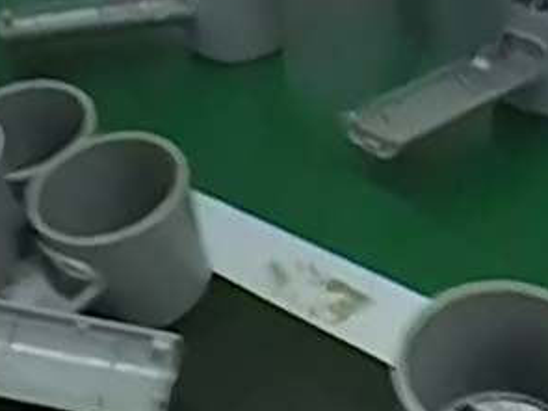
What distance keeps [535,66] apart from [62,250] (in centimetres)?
25.6

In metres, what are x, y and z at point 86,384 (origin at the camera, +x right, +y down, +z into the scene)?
(-0.059, 0.056, 0.341)

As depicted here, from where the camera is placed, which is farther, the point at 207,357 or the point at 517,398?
the point at 207,357

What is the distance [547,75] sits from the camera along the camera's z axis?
50.8 cm

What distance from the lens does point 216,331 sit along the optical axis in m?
0.427

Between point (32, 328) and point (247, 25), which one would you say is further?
point (247, 25)

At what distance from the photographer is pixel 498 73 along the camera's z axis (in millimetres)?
504

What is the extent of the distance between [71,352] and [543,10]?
29.1cm

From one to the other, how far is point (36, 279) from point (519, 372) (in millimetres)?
169

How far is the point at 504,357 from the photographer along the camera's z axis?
347 mm

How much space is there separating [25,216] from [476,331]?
0.540 ft

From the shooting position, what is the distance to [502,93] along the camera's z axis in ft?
1.648

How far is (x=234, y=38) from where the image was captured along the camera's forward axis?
1.851 ft

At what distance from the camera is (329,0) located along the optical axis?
953 mm

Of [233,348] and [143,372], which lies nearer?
[143,372]

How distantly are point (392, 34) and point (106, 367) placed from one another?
77.0 cm

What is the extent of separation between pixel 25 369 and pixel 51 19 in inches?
11.06

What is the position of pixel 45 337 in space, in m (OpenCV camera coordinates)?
(-0.074, 0.043, 0.350)

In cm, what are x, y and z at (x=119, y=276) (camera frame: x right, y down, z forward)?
(-5.3, 2.4, 36.8)

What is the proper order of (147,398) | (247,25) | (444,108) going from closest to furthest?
1. (147,398)
2. (444,108)
3. (247,25)

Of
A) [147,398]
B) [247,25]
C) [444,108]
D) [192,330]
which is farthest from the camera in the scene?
[247,25]

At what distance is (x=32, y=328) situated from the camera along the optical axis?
1.153ft

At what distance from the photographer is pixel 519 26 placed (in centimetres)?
51.4
